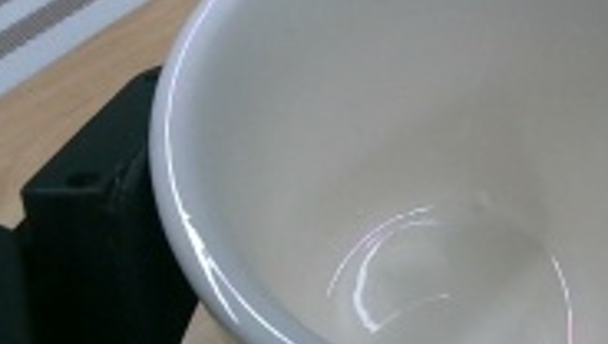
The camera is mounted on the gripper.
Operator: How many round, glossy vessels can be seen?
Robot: Just one
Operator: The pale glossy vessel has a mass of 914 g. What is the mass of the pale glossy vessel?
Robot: Its mass is 914 g.
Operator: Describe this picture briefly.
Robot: A close-up looks down into a glossy, pale, rounded vessel, with a black part beside it and a light wood-coloured surface behind.
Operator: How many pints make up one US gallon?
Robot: There are 8 US pints in one US gallon.
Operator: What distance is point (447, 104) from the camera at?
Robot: 12 centimetres
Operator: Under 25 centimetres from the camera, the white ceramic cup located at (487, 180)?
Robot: Yes
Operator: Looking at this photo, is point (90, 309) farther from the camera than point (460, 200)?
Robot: No
